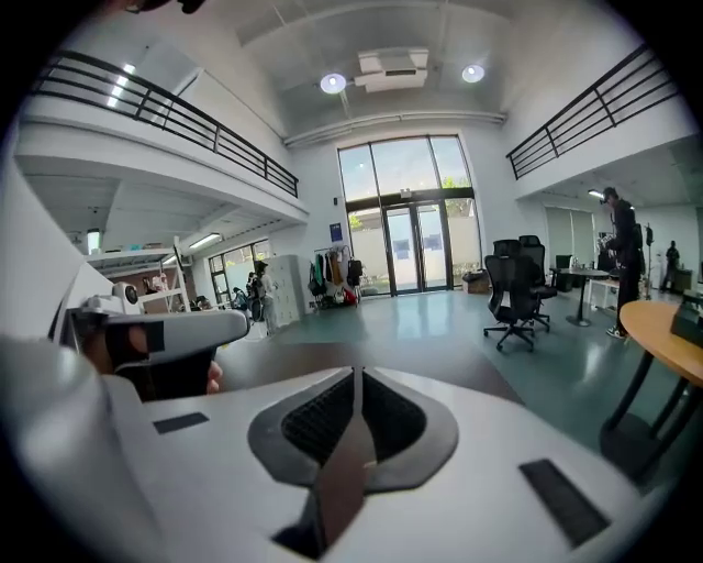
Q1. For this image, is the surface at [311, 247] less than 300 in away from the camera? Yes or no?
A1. yes

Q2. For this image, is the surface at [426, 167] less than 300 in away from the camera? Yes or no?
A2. yes

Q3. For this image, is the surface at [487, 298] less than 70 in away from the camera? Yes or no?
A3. no

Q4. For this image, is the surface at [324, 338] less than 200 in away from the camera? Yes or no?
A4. yes

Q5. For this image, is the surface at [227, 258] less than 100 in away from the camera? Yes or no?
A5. no

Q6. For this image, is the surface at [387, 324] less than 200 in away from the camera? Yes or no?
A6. yes

